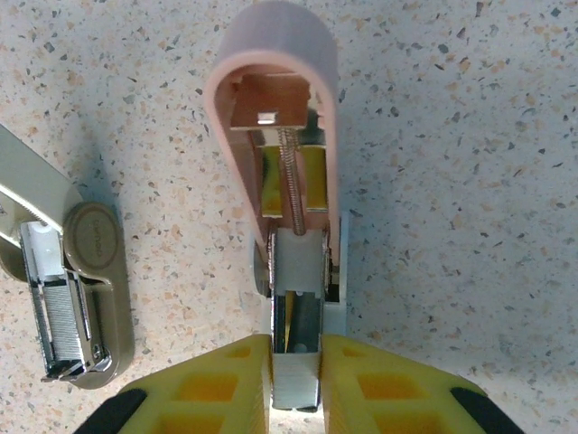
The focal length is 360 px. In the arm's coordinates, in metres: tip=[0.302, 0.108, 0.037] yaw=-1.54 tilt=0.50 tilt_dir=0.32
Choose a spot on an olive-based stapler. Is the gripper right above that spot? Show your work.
Olive-based stapler: at (77, 289)
Spot straight below the gripper: (299, 343)
Error right in the image ≈ -0.074 m
Error up in the image ≈ 0.012 m
Image right, in the arm's axes = (cos(yaw), sin(yaw)) = (cos(-1.54), sin(-1.54)) = (0.031, -1.000)
Image up, in the arm's axes = (-sin(yaw), cos(yaw)) = (1.000, 0.031)
Move = error right × image right + error up × image up = -0.074 × (0.031, -1.000) + 0.012 × (1.000, 0.031) = (0.010, 0.074) m
Target = tip + move = (0.302, 0.108) + (0.010, 0.074) = (0.312, 0.182) m
Distance to move = √(0.010² + 0.074²) = 0.075 m
Lined up (within 0.02 m)? 0.075 ≥ 0.02, so no
